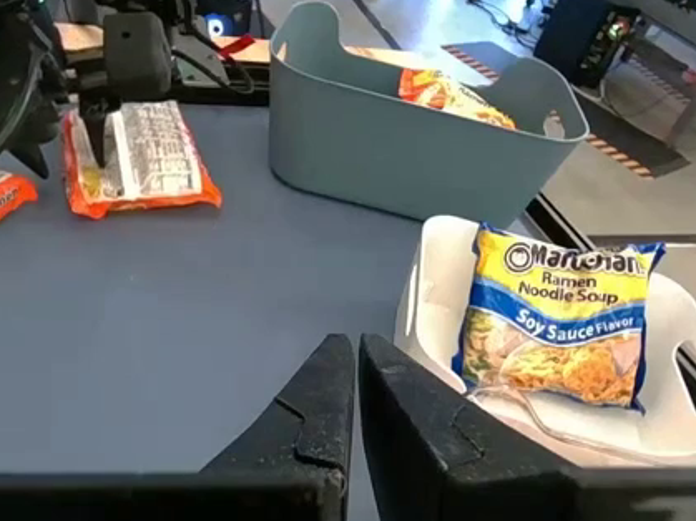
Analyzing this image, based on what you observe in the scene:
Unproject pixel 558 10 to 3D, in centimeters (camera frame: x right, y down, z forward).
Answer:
(121.5, -144.5, 322.6)

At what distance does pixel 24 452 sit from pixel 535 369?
0.306 metres

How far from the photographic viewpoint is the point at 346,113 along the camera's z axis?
42.2cm

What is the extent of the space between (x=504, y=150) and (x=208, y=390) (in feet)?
0.945

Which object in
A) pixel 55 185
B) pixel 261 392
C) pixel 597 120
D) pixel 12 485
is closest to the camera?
pixel 12 485

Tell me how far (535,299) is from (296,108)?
22.9 cm

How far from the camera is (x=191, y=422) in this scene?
310 millimetres

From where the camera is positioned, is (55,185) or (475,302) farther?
(55,185)

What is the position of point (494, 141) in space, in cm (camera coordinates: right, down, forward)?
(11.3, -9.2, 43.1)

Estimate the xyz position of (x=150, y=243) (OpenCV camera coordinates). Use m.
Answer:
(-0.151, -0.013, 0.406)

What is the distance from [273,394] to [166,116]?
272 mm

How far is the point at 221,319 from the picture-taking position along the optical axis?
370mm

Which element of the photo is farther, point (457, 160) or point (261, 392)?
point (457, 160)

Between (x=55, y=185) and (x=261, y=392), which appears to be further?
(x=55, y=185)

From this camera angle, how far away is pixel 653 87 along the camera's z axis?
342.1 centimetres

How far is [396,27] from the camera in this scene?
3.242 m

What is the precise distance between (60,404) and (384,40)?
122.47 inches

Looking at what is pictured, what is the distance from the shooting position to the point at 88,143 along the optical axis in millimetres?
432

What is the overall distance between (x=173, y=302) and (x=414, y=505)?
1.077ft

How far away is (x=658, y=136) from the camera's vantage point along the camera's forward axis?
2.970 meters

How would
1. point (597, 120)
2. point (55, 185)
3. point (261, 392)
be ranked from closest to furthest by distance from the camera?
1. point (261, 392)
2. point (55, 185)
3. point (597, 120)

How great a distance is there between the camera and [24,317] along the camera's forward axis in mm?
331

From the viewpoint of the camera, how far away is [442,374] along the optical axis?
0.951 feet
